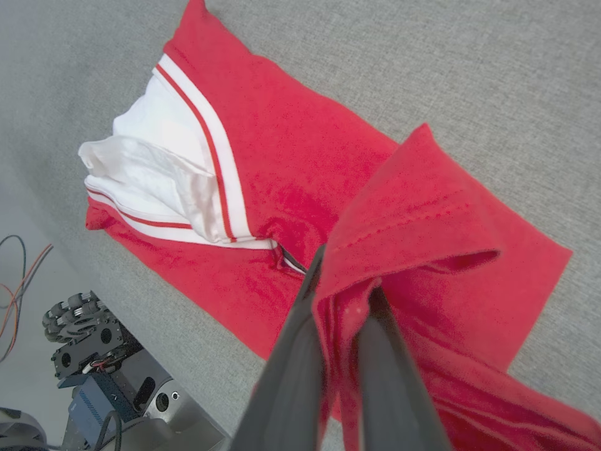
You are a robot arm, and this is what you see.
Depth estimate for point 536,238, please.
=> About 14.6 cm.
Compute the depth of point 580,145 in camera coordinates.
=> About 14.2 cm.
Is point 347,15 further back in the scene than point 441,367? Answer yes or no.
=> Yes.
Camera-to-point 104,359 range?
=> About 55.3 cm.
